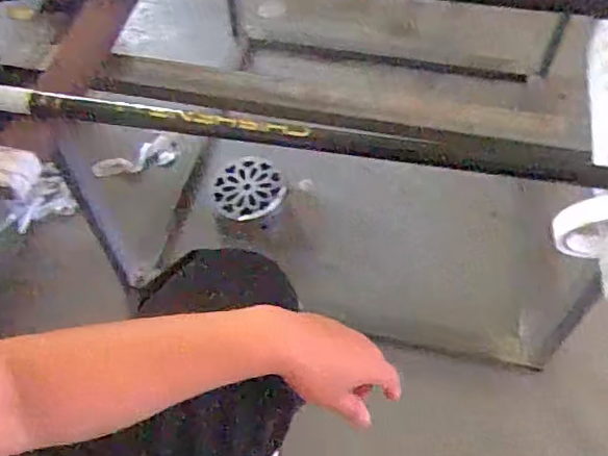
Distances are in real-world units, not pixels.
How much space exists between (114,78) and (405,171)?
23.16 inches

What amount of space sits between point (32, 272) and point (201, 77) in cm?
63.6

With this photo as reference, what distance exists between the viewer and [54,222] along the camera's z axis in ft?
3.571

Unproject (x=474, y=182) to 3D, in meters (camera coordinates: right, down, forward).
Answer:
(0.307, -0.082, 1.105)

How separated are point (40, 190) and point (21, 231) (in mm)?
81

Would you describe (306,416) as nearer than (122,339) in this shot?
No

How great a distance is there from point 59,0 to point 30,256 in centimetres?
53.8

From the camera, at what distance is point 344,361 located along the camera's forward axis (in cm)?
49.3

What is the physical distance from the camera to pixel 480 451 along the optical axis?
0.934 m

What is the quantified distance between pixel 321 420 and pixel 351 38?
2.822ft

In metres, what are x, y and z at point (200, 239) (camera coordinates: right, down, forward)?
(-0.178, 0.021, 1.053)

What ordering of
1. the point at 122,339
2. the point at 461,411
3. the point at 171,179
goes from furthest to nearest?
1. the point at 171,179
2. the point at 461,411
3. the point at 122,339

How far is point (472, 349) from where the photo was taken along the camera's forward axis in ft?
3.105

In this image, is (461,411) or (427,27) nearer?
(461,411)

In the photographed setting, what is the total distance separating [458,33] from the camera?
1359 mm

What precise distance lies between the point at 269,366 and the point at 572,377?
25.18 inches

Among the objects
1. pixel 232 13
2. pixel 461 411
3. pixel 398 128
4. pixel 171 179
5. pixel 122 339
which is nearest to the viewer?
pixel 122 339

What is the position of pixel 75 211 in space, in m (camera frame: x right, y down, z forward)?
(-0.409, -0.029, 1.098)

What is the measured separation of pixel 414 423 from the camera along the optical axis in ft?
3.145

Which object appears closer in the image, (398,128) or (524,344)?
(398,128)

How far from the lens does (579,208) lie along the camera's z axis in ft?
1.592

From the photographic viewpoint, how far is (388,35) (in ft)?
4.602

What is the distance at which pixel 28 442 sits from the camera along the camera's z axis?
0.440 metres
